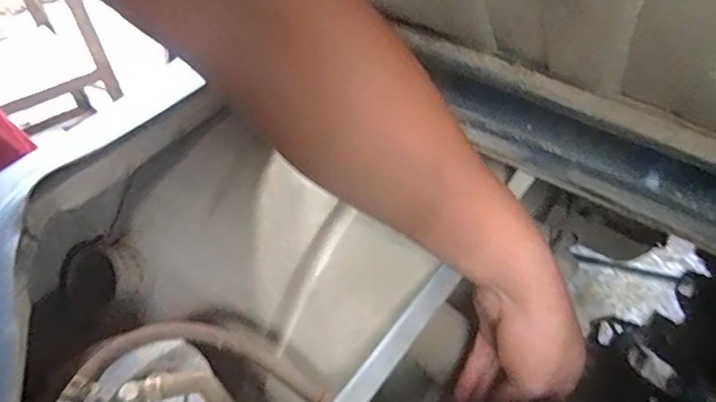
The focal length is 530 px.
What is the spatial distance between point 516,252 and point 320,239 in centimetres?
17.6

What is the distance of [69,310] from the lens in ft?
1.520

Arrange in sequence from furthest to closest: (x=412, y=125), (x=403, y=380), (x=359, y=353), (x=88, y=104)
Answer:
(x=88, y=104)
(x=403, y=380)
(x=359, y=353)
(x=412, y=125)

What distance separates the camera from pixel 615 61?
11.59 inches

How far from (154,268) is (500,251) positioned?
0.321 m

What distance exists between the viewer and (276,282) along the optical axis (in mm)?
445

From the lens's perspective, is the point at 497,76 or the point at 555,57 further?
the point at 497,76

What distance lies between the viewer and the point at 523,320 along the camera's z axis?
33.3 centimetres

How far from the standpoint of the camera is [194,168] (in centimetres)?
50.3

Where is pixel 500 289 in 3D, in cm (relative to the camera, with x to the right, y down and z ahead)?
(9.1, 5.7, 33.8)

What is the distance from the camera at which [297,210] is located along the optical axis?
1.475 feet

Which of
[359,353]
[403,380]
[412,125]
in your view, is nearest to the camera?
[412,125]

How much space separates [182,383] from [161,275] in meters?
0.174

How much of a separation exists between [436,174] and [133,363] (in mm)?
236

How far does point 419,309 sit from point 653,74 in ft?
0.631

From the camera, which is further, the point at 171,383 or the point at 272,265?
the point at 272,265

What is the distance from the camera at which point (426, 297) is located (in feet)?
1.121

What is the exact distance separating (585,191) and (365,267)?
176 mm

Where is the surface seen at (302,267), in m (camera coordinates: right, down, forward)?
(-0.045, 0.054, 0.440)

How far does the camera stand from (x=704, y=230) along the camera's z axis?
1.140 ft

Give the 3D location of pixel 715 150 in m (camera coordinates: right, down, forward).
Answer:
(0.218, -0.031, 0.311)

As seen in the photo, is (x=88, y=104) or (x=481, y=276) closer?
(x=481, y=276)

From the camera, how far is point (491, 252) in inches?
12.47
